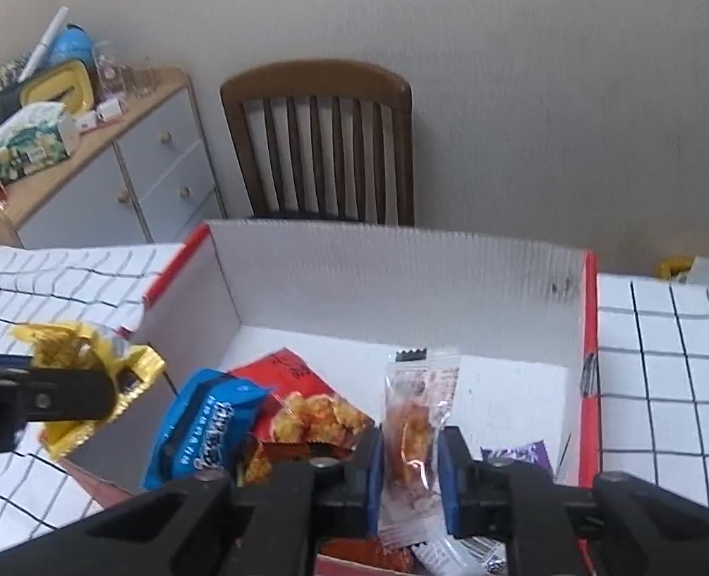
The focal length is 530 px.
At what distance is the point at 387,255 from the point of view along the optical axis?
13.99 inches

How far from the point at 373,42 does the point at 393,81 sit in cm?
15.0

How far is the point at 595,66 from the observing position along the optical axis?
2.943 feet

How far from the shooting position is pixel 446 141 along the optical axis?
1087 millimetres

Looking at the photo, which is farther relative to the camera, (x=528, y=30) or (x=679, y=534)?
(x=528, y=30)

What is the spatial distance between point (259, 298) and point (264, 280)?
2.1 centimetres

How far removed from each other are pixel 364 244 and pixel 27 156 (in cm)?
76.0

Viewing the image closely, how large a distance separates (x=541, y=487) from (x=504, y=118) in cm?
105.1

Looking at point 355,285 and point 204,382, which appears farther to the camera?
point 355,285

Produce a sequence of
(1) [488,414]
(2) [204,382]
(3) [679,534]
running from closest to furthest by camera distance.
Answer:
(3) [679,534], (2) [204,382], (1) [488,414]

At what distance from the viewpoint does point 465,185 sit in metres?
1.14

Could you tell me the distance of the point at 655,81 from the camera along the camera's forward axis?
0.88m

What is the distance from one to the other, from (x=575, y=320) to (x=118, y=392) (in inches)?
11.15

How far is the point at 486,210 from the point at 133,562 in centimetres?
118.1

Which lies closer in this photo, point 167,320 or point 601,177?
point 167,320

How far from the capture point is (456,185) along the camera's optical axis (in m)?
1.15

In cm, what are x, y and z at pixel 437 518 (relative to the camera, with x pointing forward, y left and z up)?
(13.1, -2.2, -6.2)

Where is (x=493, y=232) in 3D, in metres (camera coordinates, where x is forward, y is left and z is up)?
(1.203, -0.325, 0.133)

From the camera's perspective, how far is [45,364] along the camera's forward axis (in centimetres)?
16.9

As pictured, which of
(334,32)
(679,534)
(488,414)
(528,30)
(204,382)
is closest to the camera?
(679,534)

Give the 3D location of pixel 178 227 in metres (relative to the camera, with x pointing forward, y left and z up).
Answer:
(1.109, 0.390, 0.134)

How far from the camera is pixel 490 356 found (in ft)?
1.25

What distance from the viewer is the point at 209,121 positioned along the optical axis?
3.840 ft
